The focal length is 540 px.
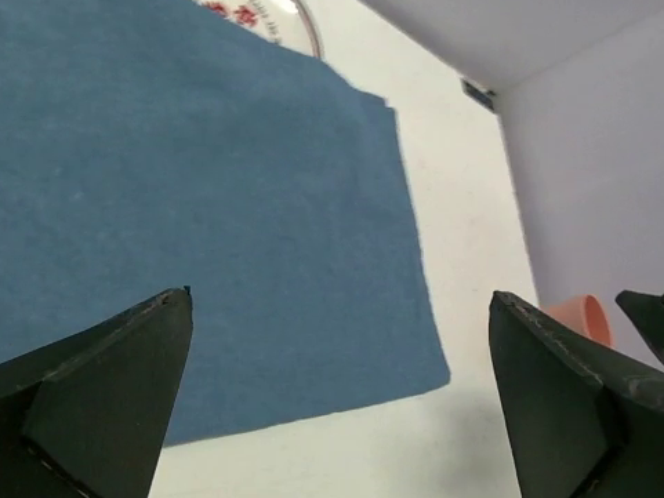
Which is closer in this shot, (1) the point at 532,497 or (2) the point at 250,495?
(1) the point at 532,497

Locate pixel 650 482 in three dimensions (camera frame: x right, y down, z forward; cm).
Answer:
(3.9, 2.9, 6.5)

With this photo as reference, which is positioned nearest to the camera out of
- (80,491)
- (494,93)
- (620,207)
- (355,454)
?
(80,491)

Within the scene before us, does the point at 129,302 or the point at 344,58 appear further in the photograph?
the point at 344,58

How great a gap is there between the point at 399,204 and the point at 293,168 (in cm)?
17.0

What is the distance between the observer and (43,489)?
0.084 metres

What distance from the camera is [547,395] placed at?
10.1 centimetres

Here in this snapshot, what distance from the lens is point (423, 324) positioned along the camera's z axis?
2.054 feet

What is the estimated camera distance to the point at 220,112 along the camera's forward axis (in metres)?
0.505

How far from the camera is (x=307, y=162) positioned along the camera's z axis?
56.7cm

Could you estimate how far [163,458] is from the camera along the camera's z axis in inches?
14.90

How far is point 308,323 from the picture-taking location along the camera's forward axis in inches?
19.86

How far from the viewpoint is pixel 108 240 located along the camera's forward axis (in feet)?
1.296

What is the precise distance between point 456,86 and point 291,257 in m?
0.533

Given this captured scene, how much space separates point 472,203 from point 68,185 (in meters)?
0.583

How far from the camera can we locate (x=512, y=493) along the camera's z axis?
66.0 cm

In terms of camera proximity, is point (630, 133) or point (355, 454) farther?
point (630, 133)

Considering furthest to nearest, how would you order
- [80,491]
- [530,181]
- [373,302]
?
1. [530,181]
2. [373,302]
3. [80,491]

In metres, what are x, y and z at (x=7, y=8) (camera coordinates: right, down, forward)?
(-0.232, -0.173, 0.393)

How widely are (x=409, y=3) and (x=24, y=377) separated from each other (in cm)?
82.4

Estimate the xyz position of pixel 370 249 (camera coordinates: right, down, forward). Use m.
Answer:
(0.043, 0.000, 0.599)

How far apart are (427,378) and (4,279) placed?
42.4 centimetres

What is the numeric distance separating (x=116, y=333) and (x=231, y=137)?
16.35 inches
